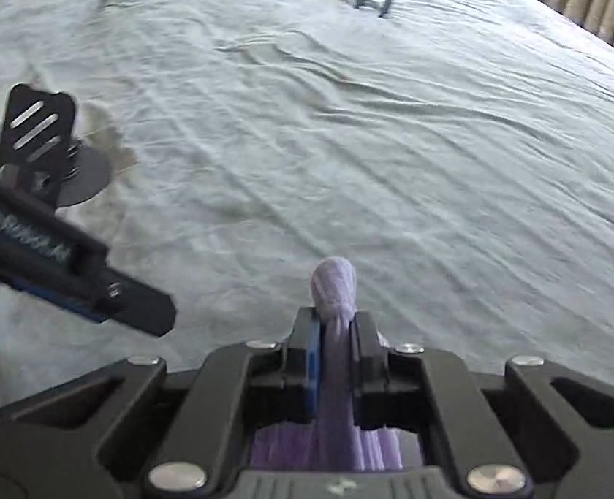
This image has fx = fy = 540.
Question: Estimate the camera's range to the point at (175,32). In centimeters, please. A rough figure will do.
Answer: 64 centimeters

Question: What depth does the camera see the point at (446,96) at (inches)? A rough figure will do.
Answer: 25 inches

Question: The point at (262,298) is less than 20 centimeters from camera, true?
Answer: no

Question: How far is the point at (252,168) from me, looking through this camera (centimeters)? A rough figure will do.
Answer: 42 centimeters

